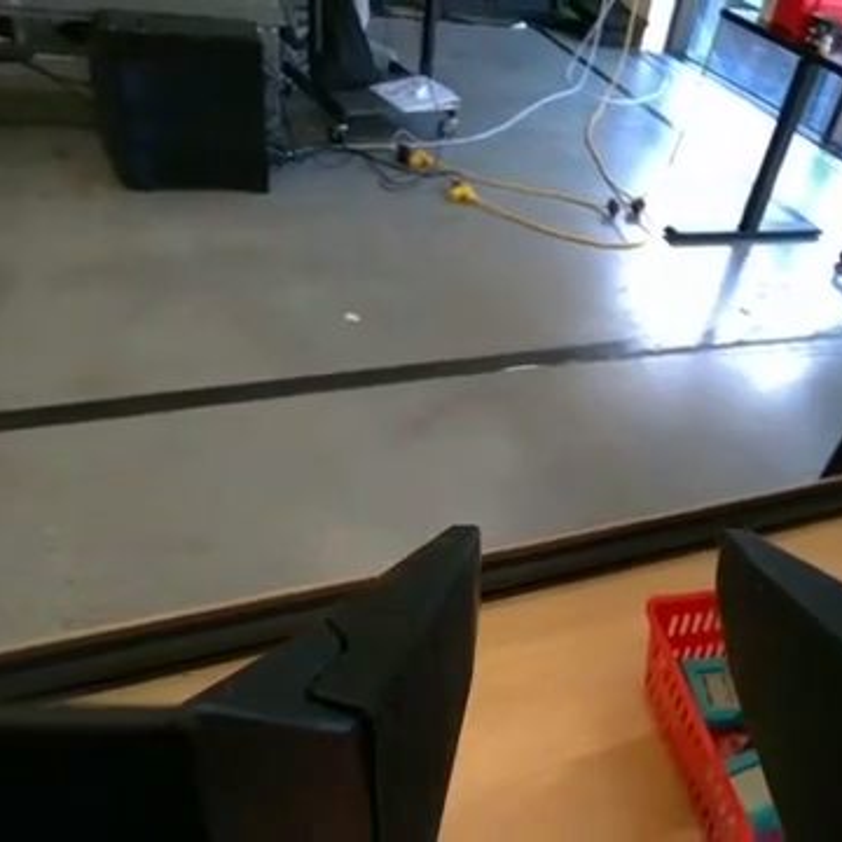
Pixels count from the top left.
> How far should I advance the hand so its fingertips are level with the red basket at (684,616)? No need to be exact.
~24 centimeters
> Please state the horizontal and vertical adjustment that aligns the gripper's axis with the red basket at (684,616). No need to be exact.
7 centimeters right and 17 centimeters down
